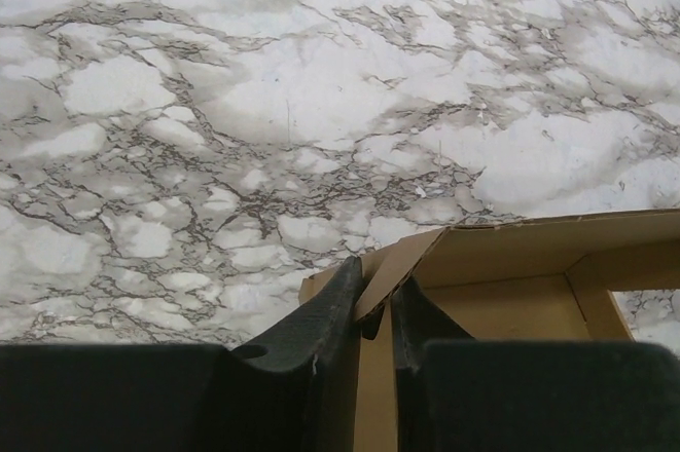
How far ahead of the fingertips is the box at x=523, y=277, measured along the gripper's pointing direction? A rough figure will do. 74 millimeters
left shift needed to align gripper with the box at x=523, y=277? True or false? false
